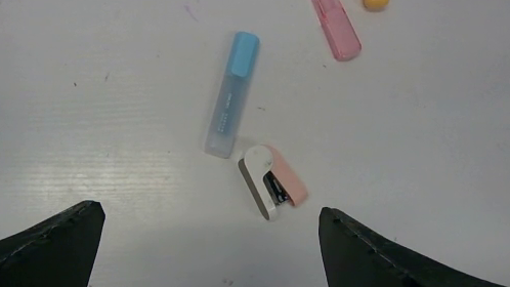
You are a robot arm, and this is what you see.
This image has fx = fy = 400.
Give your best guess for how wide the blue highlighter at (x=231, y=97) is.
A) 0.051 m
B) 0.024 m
B) 0.024 m
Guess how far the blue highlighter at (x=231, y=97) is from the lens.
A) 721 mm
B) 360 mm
B) 360 mm
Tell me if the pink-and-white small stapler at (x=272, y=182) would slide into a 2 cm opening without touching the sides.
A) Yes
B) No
B) No
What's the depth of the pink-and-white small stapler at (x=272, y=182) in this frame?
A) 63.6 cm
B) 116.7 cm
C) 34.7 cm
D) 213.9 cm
C) 34.7 cm
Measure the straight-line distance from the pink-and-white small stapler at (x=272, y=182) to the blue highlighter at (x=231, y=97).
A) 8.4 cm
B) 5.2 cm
A) 8.4 cm
